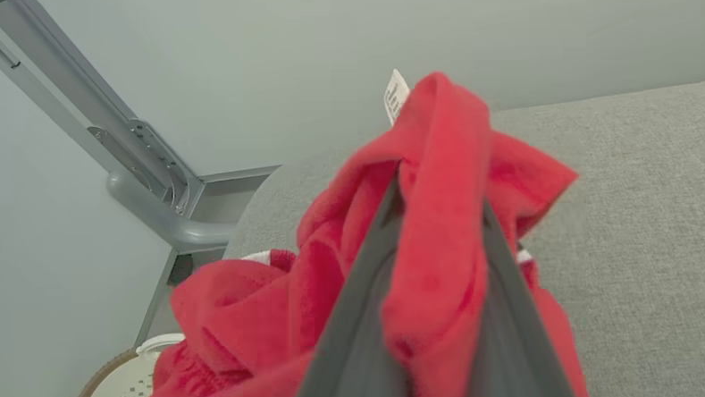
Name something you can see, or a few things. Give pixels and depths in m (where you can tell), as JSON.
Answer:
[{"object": "slanted grey rail", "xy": [21, 54], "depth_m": 0.549}, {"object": "small white label", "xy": [396, 94]}, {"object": "red garment", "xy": [235, 315]}]

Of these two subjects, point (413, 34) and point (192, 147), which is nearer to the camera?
point (413, 34)

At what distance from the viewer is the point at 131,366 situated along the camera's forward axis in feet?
2.037

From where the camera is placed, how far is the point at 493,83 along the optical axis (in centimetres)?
60.9

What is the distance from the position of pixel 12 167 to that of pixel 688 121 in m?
0.683

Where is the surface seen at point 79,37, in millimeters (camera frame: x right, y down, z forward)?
(-385, -229, 636)

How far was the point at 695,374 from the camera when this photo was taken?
0.200 m

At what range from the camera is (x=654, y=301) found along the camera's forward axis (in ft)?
0.740

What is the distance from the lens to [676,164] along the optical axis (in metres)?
0.272

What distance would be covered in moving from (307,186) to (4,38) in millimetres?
426

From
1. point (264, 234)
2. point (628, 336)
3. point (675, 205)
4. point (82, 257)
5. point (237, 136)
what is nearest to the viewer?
point (628, 336)

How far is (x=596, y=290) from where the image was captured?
240 mm

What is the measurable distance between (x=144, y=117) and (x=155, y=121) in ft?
0.060

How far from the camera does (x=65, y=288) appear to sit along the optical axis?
1.956ft

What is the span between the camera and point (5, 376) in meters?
0.524

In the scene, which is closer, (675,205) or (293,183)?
(675,205)

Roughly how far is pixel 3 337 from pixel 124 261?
18.0 cm

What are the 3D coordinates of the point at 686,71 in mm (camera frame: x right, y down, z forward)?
(478, -179, 546)
